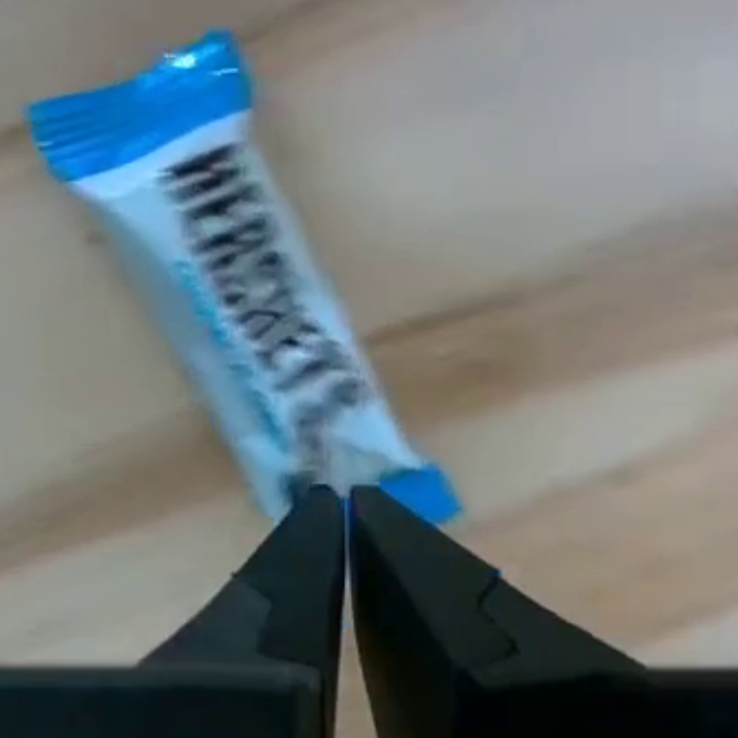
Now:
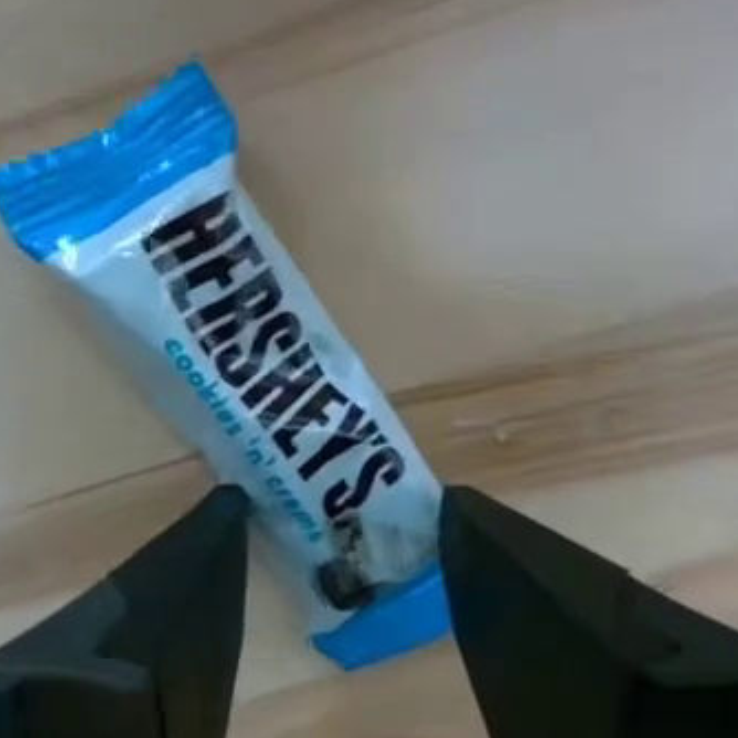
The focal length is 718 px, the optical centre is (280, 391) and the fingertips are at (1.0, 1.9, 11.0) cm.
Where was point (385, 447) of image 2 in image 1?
[349, 375]
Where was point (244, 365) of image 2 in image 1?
[238, 291]
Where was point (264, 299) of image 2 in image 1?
[260, 237]
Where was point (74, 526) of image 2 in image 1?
[115, 469]
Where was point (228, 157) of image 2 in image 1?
[242, 114]
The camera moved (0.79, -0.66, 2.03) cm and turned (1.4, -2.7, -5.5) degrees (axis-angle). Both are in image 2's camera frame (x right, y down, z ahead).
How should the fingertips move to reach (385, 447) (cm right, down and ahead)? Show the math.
In image 1: (349, 375)
Lens distortion: small
With the camera's turn undone = (349, 375) rotated by (-1.4, 2.7, 5.5) degrees = (384, 401)
Disparity in y = 401 - 447 = -46 px
Pixels from centre = 401 - 391 = 10 px
Depth = (focal length · move down - pixels from centre · move ahead) / disparity = (718 · (-0.66) - 10 · 2.03) / (-46) = (-473.88 - 20.3) / (-46) = -494.18 / (-46) = 10.7 cm
Right of the camera = (x - centre x) · depth / focal length = (385 - 280) · 10.7 / 718 = 1.6 cm
Down from the camera = (y - centre y) · depth / focal length = (447 - 391) · 10.7 / 718 = 0.8 cm
Offset = (right, down, depth) - fingertips = (1.6, 0.8, 10.7) - (1.0, 1.9, 11.0) = (0.6, -1.1, -0.3) cm
Between the fingers? maybe
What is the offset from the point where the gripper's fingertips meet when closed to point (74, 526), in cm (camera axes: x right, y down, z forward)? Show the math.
In image 1: (115, 469)
Lens distortion: small
With the camera's turn undone = (115, 469) rotated by (-1.4, 2.7, 5.5) degrees = (142, 471)
Disparity in x = 142 - 74 = 68 px
Pixels from centre = 142 - 280 = -138 px
Depth = (focal length · move right - pixels from centre · move ahead) / disparity = (718 · 0.79 - (-138) · 2.03) / 68 = (567.22 - (-280.14)) / 68 = 847.36 / 68 = 12.5 cm
Right of the camera = (x - centre x) · depth / focal length = (74 - 280) · 12.5 / 718 = -3.6 cm
Down from the camera = (y - centre y) · depth / focal length = (526 - 391) · 12.5 / 718 = 2.4 cm
Offset = (right, down, depth) - fingertips = (-3.6, 2.4, 12.5) - (1.0, 1.9, 11.0) = (-4.6, 0.5, 1.5) cm
Between the fingers? maybe
